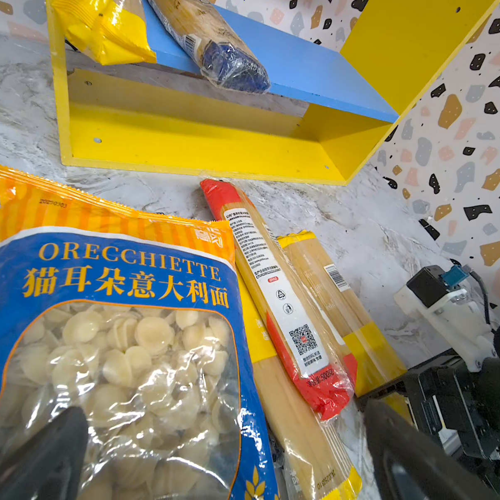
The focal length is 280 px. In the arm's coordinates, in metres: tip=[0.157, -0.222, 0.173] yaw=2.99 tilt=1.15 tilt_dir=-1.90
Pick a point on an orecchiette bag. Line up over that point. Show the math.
Orecchiette bag: at (111, 327)
Where the gripper would land: (170, 452)
Error right in the image: about -0.044 m
Error up in the image: about 0.054 m
Image right, in the arm's axes = (cos(yaw), sin(yaw)) = (cos(2.99), sin(2.99)) = (-0.989, 0.151)
Image up, in the arm's axes = (-sin(yaw), cos(yaw)) = (-0.151, -0.989)
Move = error right * image right + error up * image up = -0.044 * (-0.989, 0.151) + 0.054 * (-0.151, -0.989) = (0.035, -0.060) m
Target = tip + move = (0.157, -0.222) + (0.035, -0.060) = (0.192, -0.282) m
Distance to move = sqrt(0.035^2 + (-0.060)^2) = 0.069 m
Lined up before the move (within 0.02 m)? 0.069 >= 0.02, so no
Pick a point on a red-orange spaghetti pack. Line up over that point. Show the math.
Red-orange spaghetti pack: at (308, 348)
Where the gripper would land: (170, 452)
Error right in the image: about 0.137 m
Error up in the image: about 0.090 m
Image right, in the arm's axes = (cos(yaw), sin(yaw)) = (cos(2.99), sin(2.99)) = (-0.989, 0.151)
Image up, in the arm's axes = (-sin(yaw), cos(yaw)) = (-0.151, -0.989)
Move = error right * image right + error up * image up = 0.137 * (-0.989, 0.151) + 0.090 * (-0.151, -0.989) = (-0.149, -0.068) m
Target = tip + move = (0.157, -0.222) + (-0.149, -0.068) = (0.008, -0.290) m
Distance to move = sqrt((-0.149)^2 + (-0.068)^2) = 0.164 m
Lined up before the move (within 0.02 m)? 0.164 >= 0.02, so no
